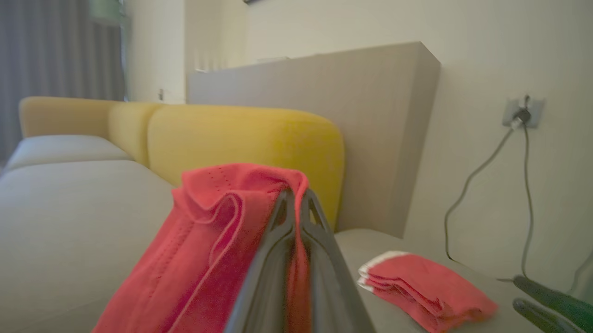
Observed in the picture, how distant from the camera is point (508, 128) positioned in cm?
68.6

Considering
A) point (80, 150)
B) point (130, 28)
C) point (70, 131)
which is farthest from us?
point (130, 28)

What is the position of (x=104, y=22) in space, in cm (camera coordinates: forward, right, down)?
(230.3, -206.6, -166.0)

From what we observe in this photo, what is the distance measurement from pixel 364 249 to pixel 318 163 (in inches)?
10.21

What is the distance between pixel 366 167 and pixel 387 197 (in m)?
0.12

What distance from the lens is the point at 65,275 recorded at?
378mm

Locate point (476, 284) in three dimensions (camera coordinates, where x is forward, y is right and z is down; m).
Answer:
(0.429, 0.353, 0.212)

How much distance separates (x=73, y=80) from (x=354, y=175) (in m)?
3.44

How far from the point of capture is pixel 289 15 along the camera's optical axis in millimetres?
1229

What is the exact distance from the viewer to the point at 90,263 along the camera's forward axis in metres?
0.41

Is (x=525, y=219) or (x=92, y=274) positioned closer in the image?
(x=92, y=274)

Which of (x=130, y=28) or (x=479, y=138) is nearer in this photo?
(x=479, y=138)

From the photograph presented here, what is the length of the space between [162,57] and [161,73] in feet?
0.42

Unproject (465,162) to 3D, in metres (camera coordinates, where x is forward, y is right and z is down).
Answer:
(0.773, 0.587, -0.051)

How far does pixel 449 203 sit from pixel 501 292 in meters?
0.46

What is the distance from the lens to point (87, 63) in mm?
2534

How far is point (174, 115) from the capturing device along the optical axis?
3.443 feet

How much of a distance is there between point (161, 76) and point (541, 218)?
2.45 meters

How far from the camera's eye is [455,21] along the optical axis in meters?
0.74

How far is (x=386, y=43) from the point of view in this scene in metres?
0.90

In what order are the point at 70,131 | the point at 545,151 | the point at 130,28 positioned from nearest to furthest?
the point at 545,151 < the point at 70,131 < the point at 130,28

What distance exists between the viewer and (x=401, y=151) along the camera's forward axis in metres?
0.68
